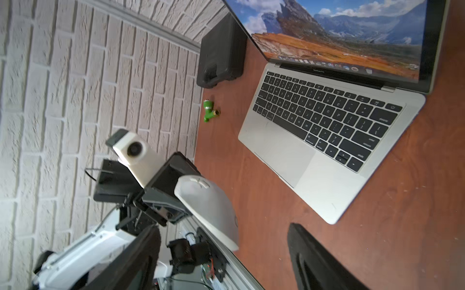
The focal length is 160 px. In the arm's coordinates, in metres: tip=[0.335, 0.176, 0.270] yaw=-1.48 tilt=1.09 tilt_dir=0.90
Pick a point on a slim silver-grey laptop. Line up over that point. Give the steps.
Slim silver-grey laptop: at (351, 54)
Going straight down, the gripper lands at: (366, 201)
Gap right in the image ≈ 0.025 m, ignoring height (the point only appears left of the landing spot because of the viewpoint)
Gap up in the image ≈ 0.183 m
Image right, in the arm's axes = (cos(yaw), sin(yaw)) = (cos(-1.48), sin(-1.48)) = (0.091, -0.996)
Image up, in the arm's axes = (-sin(yaw), cos(yaw)) = (0.996, 0.091)
Move = gap right · image right + gap up · image up = 0.025 · (0.091, -0.996) + 0.183 · (0.996, 0.091) = (0.185, -0.008) m
New position = tip + move = (0.335, 0.176) + (0.185, -0.008) = (0.520, 0.168) m
Length of the move = √(0.185² + (-0.008)²) = 0.185 m
Lined up before moving (within 0.02 m)? 0.185 ≥ 0.02, so no
